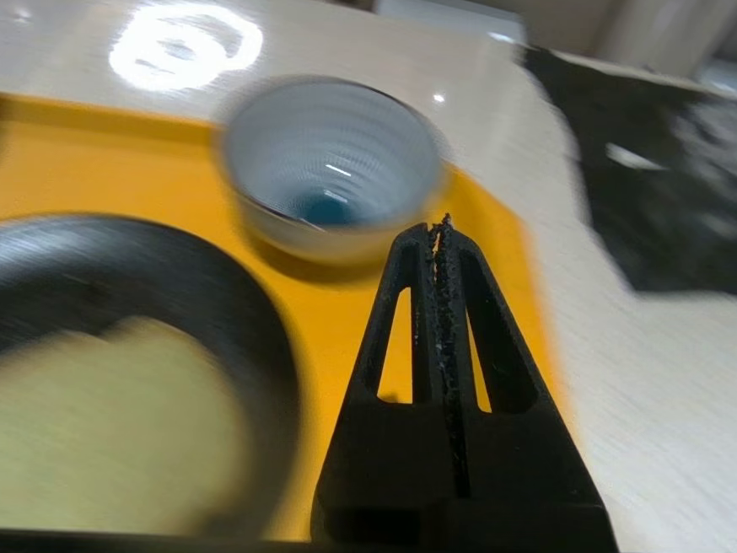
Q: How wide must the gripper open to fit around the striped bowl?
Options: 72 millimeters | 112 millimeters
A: 112 millimeters
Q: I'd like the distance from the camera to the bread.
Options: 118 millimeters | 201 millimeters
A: 201 millimeters
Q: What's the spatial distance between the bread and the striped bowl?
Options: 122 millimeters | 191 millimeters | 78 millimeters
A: 191 millimeters
